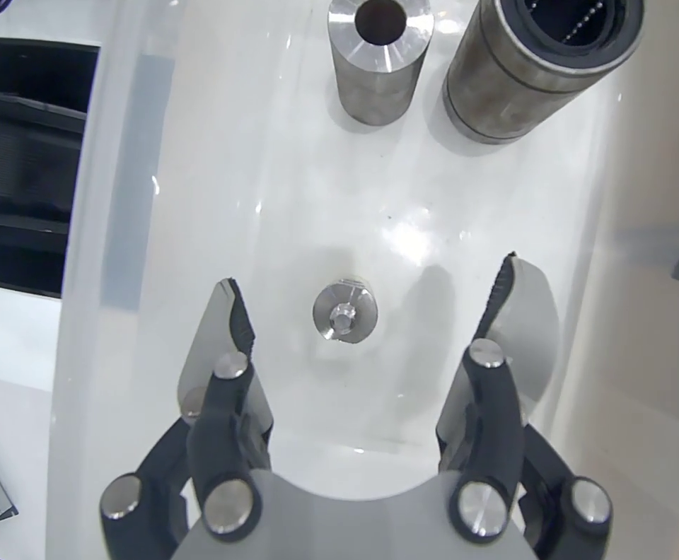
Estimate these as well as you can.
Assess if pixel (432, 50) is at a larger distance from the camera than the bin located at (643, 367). Yep.
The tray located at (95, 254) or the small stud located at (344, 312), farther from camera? That would be the small stud.
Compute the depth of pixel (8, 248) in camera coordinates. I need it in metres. Pixel (8, 248) sits about 0.550 m away.
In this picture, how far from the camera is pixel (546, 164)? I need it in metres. I'd say 0.161 m.
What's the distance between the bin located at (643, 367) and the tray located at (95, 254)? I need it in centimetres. Close to 18.8 cm.
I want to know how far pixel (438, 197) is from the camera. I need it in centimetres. Depth: 16.8 cm.
